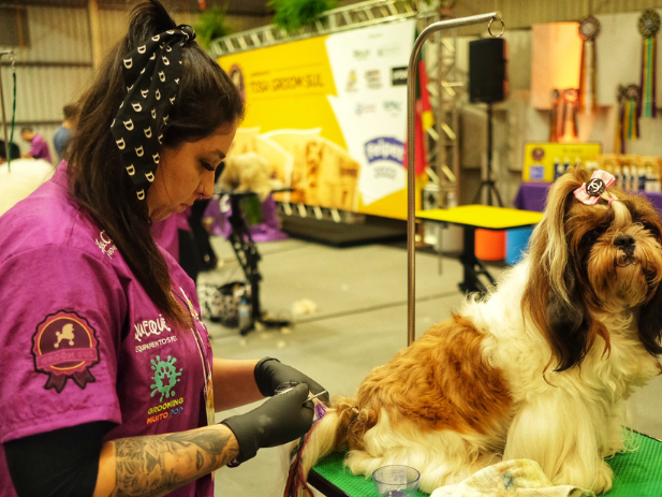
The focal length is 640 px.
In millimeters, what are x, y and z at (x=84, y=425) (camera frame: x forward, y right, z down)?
(942, -359, 258)

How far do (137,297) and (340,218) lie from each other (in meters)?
9.31

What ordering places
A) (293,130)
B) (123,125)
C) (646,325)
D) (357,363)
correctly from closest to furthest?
(123,125), (646,325), (357,363), (293,130)

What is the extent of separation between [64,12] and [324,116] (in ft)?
32.8

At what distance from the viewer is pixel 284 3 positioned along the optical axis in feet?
34.2

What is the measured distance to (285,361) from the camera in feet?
16.1

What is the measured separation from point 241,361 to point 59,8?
1714 centimetres

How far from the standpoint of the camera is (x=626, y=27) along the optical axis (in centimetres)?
780

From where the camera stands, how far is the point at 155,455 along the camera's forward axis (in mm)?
1054

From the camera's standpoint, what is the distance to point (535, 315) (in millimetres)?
1645

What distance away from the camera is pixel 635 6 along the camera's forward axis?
889cm

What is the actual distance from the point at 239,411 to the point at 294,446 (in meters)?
2.38

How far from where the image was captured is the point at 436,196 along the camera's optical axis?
8328mm

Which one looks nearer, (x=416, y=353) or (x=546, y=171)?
(x=416, y=353)

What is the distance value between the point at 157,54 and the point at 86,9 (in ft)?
57.6

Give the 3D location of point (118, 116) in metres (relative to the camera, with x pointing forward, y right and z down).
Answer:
(1.06, -0.35, -0.22)

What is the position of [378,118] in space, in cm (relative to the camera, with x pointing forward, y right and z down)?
(874, 65, -177)

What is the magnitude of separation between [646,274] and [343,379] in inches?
123

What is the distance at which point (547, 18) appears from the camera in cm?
983

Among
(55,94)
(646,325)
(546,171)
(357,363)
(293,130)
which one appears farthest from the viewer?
(55,94)

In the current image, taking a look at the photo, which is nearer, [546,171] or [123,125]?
[123,125]

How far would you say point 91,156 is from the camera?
1.11 metres

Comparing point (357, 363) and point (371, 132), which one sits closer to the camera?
point (357, 363)
